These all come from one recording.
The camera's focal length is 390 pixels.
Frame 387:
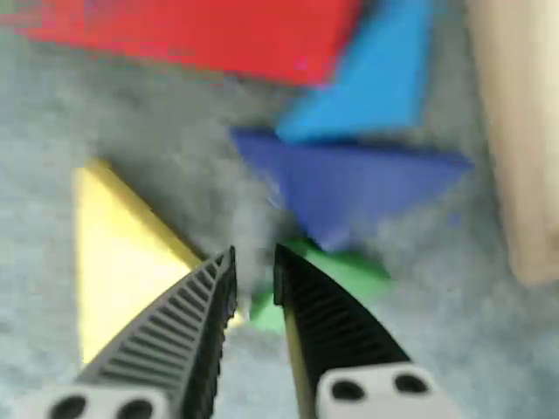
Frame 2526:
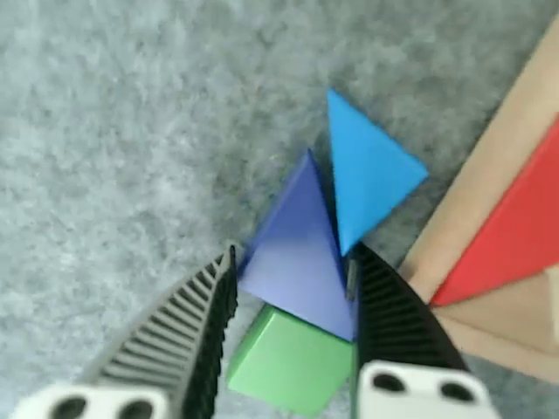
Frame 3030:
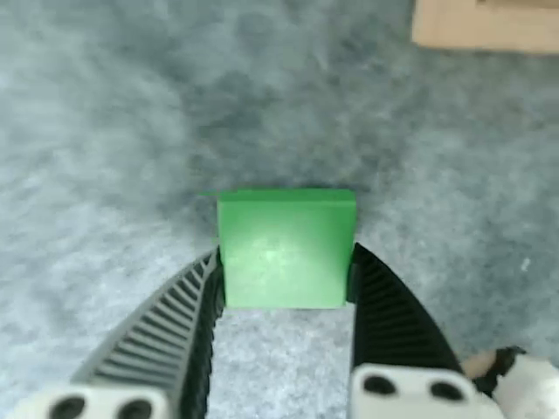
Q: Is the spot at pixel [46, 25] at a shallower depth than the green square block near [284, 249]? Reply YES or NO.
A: YES
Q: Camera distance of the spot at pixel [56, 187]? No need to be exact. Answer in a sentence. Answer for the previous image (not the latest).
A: Judging by eye, the spot at pixel [56, 187] is 11 centimeters from the camera.
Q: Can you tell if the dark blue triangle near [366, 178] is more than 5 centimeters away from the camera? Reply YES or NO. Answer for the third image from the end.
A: YES
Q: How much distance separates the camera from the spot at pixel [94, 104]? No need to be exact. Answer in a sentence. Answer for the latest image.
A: The spot at pixel [94, 104] has a depth from the camera of 10 centimeters.
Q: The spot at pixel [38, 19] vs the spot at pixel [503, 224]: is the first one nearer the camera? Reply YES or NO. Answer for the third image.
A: YES
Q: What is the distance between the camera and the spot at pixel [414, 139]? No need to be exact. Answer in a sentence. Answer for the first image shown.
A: The depth at the spot at pixel [414, 139] is 12 centimeters.
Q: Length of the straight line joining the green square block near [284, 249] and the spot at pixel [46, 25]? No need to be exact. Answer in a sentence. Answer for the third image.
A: The distance of the green square block near [284, 249] from the spot at pixel [46, 25] is about 8 centimeters.
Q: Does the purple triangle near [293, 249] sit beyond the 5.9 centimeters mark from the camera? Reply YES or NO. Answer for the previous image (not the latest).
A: YES
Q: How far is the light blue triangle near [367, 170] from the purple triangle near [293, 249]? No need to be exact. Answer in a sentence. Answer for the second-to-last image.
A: The actual distance between the light blue triangle near [367, 170] and the purple triangle near [293, 249] is close to 3 centimeters.
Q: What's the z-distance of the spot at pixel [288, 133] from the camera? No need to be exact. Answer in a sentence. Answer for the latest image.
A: From the lens, the spot at pixel [288, 133] is about 11 centimeters away.
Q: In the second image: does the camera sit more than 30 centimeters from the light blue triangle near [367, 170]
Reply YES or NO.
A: NO
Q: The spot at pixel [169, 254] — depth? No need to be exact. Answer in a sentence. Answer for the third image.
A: Judging by eye, the spot at pixel [169, 254] is 12 centimeters from the camera.
